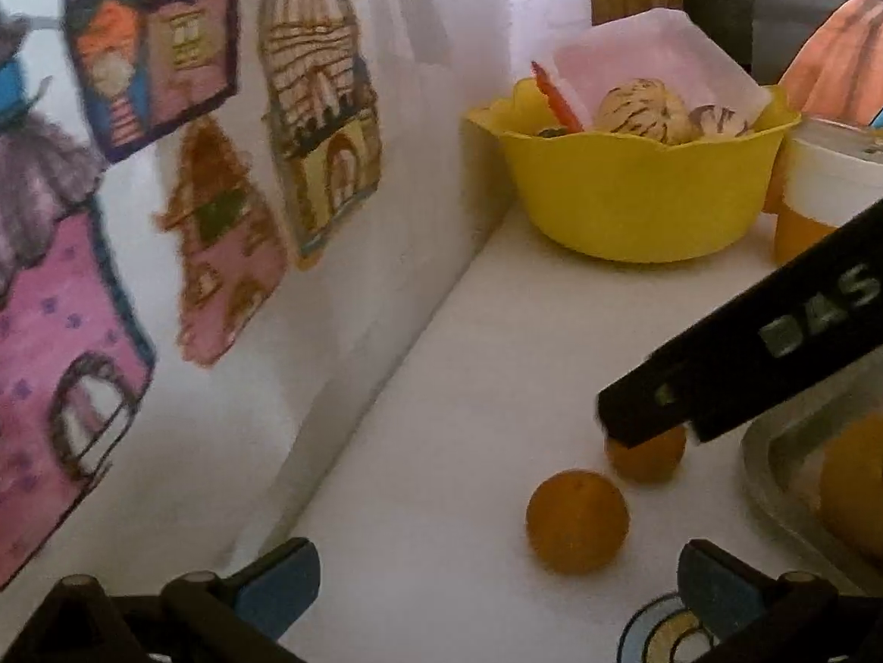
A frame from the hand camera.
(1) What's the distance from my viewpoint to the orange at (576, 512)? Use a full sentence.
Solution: The orange at (576, 512) lies at roughly 161 millimeters from the camera.
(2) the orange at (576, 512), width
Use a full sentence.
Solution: To grasp the orange at (576, 512), the gripper must open about 32 millimeters.
